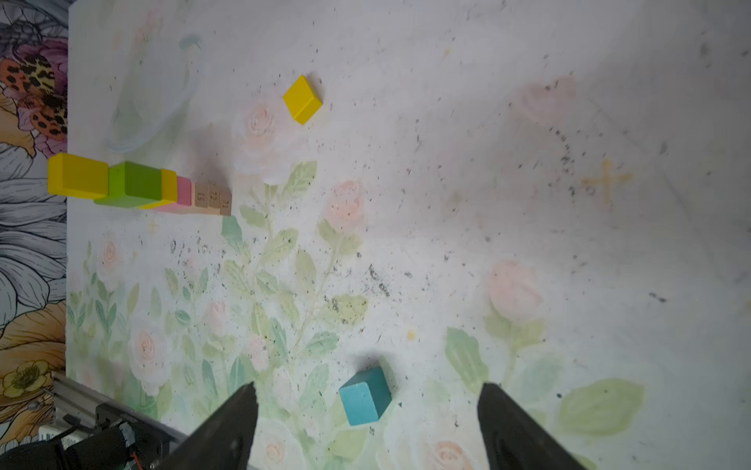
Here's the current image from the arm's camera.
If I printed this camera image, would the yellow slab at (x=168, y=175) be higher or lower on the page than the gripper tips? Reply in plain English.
The yellow slab at (x=168, y=175) is higher in the camera image.
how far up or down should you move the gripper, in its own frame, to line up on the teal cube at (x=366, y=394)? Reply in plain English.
For the arm to point straight at the teal cube at (x=366, y=394), its up/down shift in the tool frame is 0.107 metres down.
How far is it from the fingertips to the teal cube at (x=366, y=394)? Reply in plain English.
The teal cube at (x=366, y=394) lies roughly 0.134 metres from the fingertips.
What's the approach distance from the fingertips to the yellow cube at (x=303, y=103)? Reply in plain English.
The along-axis distance from the fingertips to the yellow cube at (x=303, y=103) works out to 0.233 metres.
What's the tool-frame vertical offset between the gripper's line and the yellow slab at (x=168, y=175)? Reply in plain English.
The up/down move of the end effector in its own frame that lines it up with the yellow slab at (x=168, y=175) is 0.030 metres up.
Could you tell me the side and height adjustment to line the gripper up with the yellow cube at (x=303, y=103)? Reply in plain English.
In the wrist camera view, aligning the jaws with the yellow cube at (x=303, y=103) takes a move of 0.061 metres to the left and 0.090 metres up.
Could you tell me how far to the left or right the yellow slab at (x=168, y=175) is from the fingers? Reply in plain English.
The lateral offset of the yellow slab at (x=168, y=175) from the gripper fingertips is 0.199 metres to the left.
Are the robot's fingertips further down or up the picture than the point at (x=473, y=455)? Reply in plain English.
The robot's fingertips are further up in the picture.
